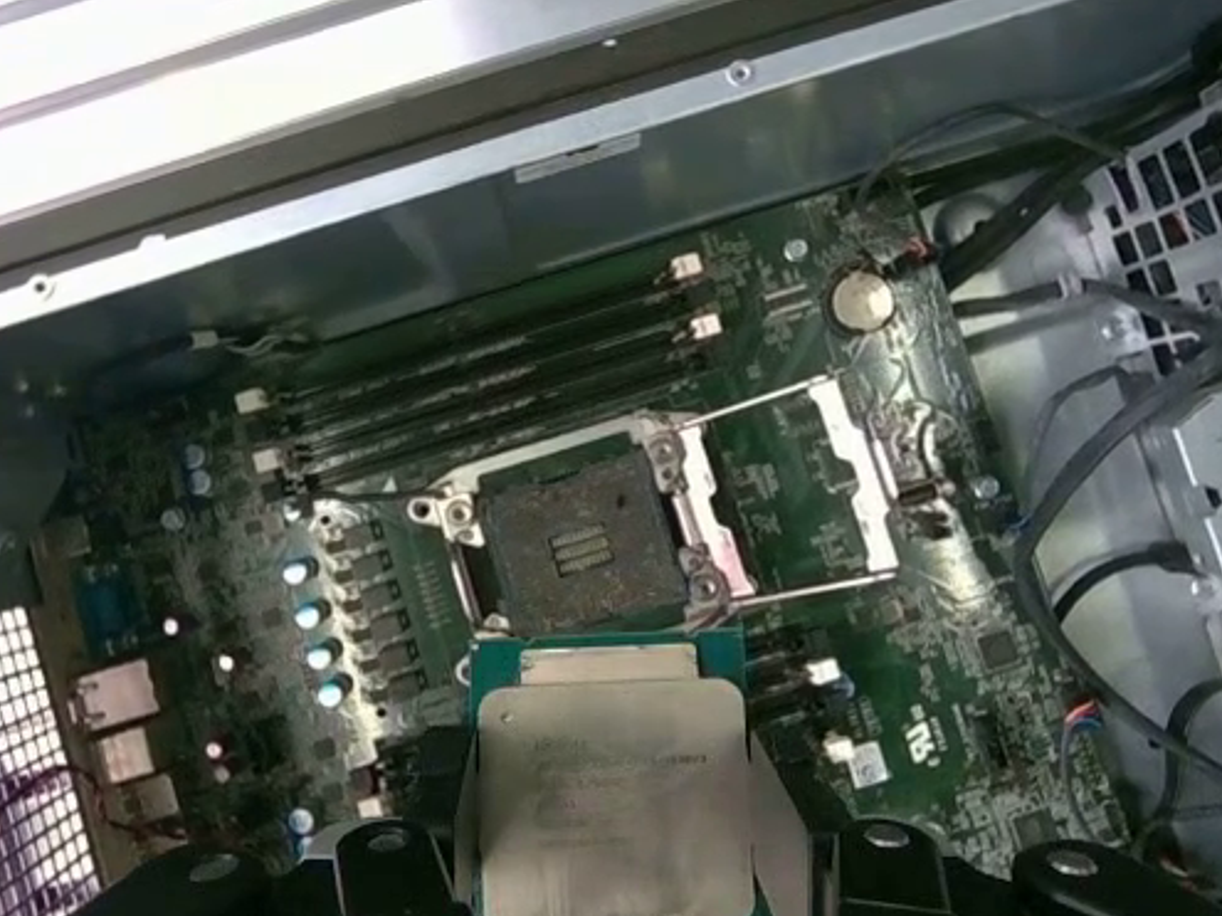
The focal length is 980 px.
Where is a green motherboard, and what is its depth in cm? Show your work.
Pixel: (267, 551)
Edge pixels: (146, 724), (1014, 509)
Size in pixels = sqrt((1014 - 146)^2 + (724 - 509)^2) = 894 px
Real size ≈ 28.7 cm
Depth = focal length * real size / size in pixels = 980 * 28.7 / 894 = 31.5 cm
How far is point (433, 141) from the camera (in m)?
0.185
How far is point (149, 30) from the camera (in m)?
0.363
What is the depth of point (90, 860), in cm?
28.2
